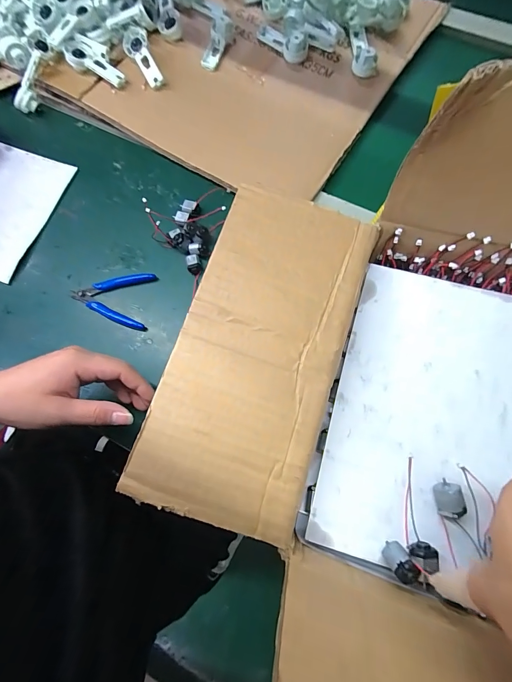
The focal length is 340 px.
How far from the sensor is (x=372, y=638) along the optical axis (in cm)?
18.0

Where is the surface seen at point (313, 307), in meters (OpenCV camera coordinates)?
(0.044, -0.026, 0.262)

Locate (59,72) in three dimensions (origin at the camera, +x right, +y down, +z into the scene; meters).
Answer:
(-0.308, -0.422, 0.535)

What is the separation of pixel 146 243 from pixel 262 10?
452mm

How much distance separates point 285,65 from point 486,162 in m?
0.483

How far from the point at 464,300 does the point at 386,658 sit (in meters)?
0.270

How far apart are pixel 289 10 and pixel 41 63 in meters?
0.399

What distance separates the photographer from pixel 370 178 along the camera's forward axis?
570 millimetres

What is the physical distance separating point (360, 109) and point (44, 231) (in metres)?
0.516

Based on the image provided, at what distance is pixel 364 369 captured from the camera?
308 mm

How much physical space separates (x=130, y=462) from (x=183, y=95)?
0.572 meters

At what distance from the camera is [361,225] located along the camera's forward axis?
0.283 meters

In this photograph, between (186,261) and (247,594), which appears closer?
(186,261)

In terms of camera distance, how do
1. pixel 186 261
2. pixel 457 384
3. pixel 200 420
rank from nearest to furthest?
pixel 200 420 → pixel 457 384 → pixel 186 261

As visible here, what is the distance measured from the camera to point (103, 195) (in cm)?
51.7

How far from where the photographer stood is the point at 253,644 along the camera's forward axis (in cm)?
96.7

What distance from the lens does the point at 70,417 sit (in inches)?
12.77

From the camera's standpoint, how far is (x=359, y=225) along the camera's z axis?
28.4cm

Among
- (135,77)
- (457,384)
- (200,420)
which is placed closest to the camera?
(200,420)

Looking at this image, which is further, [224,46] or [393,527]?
[224,46]

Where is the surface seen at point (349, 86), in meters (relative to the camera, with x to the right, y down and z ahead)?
(0.148, -0.404, 0.542)

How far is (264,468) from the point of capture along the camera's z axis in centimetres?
23.4

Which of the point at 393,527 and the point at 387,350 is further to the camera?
the point at 387,350
